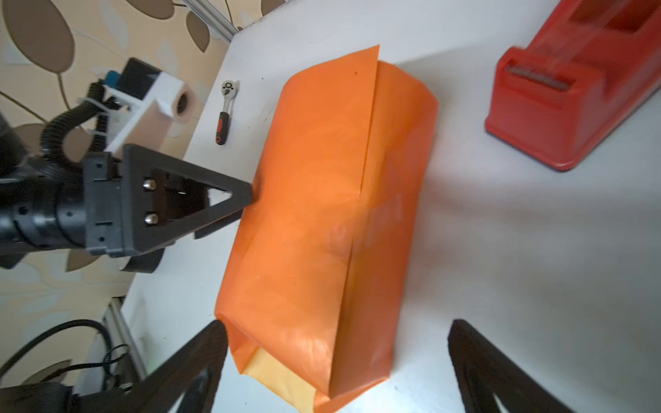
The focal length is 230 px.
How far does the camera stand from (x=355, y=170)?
143 millimetres

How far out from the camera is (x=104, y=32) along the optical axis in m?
0.505

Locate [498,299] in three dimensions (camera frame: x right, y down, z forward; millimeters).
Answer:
(103, 60, 149)

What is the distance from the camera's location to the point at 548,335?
0.432 ft

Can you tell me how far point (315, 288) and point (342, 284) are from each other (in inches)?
0.69

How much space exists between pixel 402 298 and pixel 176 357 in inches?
5.99

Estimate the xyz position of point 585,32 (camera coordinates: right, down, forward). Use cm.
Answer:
(13.0, -8.3, 12.1)

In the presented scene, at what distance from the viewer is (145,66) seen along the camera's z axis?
20.4 centimetres

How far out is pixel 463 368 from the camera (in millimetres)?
78

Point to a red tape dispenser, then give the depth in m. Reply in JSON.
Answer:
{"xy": [579, 89], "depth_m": 0.105}

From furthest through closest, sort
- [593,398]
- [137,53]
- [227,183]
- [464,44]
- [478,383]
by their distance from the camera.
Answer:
[137,53] → [464,44] → [227,183] → [593,398] → [478,383]

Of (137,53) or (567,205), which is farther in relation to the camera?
(137,53)

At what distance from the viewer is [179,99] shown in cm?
21.2

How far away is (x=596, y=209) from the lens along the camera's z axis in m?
0.135

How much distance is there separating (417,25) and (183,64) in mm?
642

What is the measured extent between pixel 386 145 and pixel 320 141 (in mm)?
47

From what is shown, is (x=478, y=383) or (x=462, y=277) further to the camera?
(x=462, y=277)

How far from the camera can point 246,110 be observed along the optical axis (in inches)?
17.82
